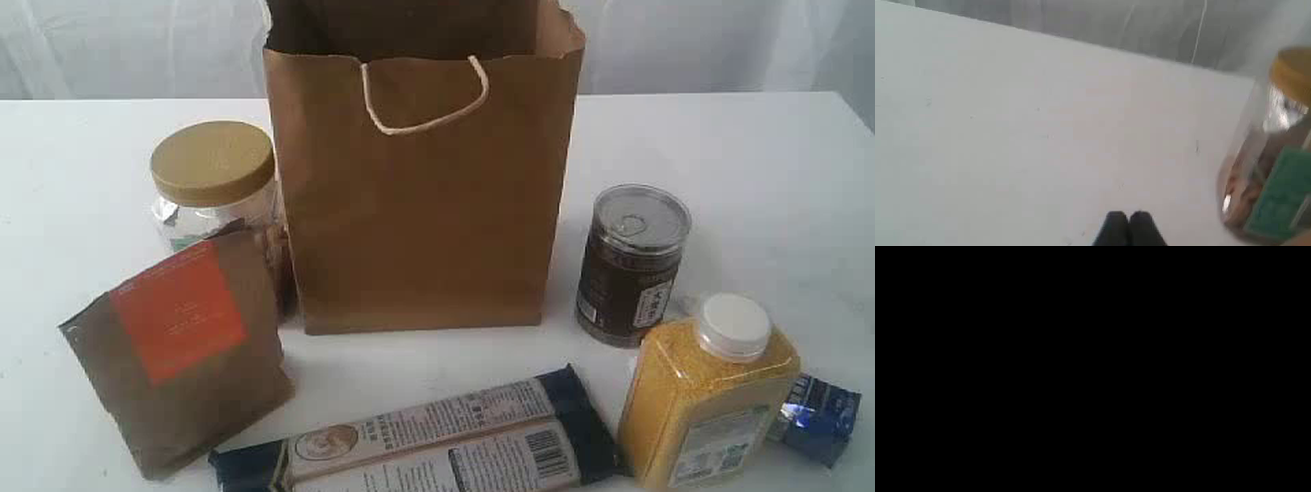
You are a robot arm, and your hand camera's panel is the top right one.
(1) What distance lies between the jar at (x=1300, y=145) and the tips of the gripper?
Solution: 24.8 cm
